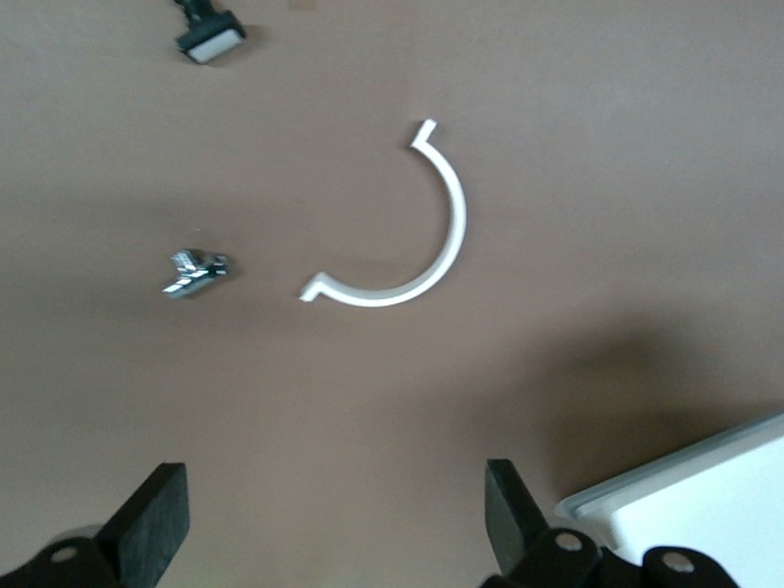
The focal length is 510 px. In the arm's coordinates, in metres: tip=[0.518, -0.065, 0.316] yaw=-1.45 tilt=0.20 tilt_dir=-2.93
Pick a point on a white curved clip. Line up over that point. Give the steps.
White curved clip: at (322, 285)
Going straight down, the gripper lands at: (353, 250)
Gap right in the picture ≈ -0.028 m
Gap up in the picture ≈ -0.027 m
Picture right, in the arm's axes = (cos(yaw), sin(yaw)) = (cos(-1.45), sin(-1.45)) = (0.121, -0.993)
Picture up, in the arm's axes = (-sin(yaw), cos(yaw)) = (0.993, 0.121)
Move = gap right · picture right + gap up · picture up = -0.028 · (0.121, -0.993) + (-0.027) · (0.993, 0.121) = (-0.030, 0.025) m
Goal = tip + move = (0.518, -0.065) + (-0.030, 0.025) = (0.488, -0.040) m
Distance to move = √((-0.030)² + 0.025²) = 0.039 m
Lined up before the move (within 0.02 m)? 0.039 ≥ 0.02, so no
